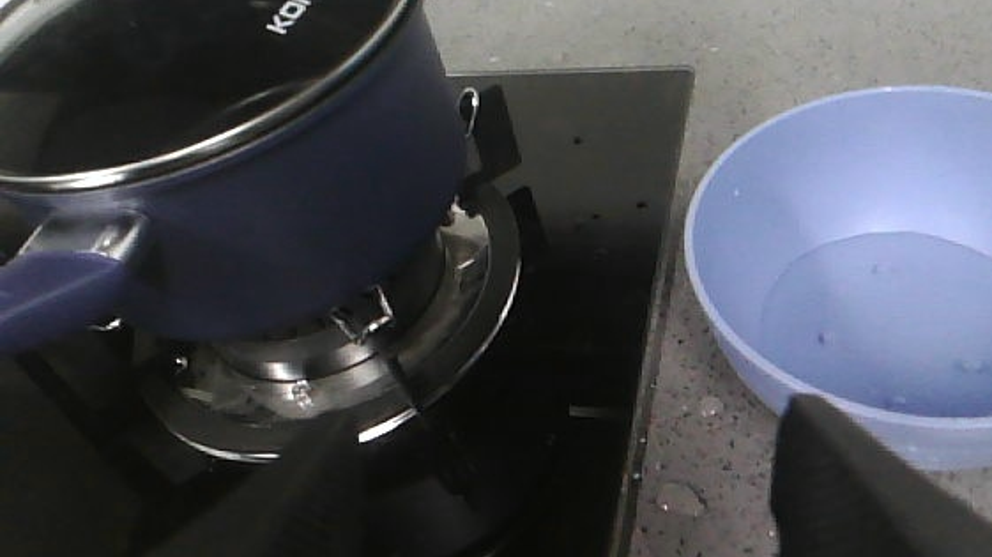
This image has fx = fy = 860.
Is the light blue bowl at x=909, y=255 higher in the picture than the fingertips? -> Yes.
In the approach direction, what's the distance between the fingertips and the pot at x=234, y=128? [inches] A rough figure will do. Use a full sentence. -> Ignoring sideways offset, the pot at x=234, y=128 is ahead of the fingertips along the gripper's pointing direction by 6 inches.
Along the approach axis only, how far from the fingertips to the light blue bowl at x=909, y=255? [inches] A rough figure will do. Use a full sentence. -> Projected onto the approach axis, the distance from the fingertips to the light blue bowl at x=909, y=255 comes to 9 inches.
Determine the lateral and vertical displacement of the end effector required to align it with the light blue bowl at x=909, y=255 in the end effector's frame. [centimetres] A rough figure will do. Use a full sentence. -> In the tool frame, pointing the fingers straight at the light blue bowl at x=909, y=255 calls for a shift of 14 centimetres to the right and 6 centimetres down.
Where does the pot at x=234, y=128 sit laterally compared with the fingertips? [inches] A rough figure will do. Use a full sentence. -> Laterally, the pot at x=234, y=128 lies away from the gripper tips by 4 inches to the left.
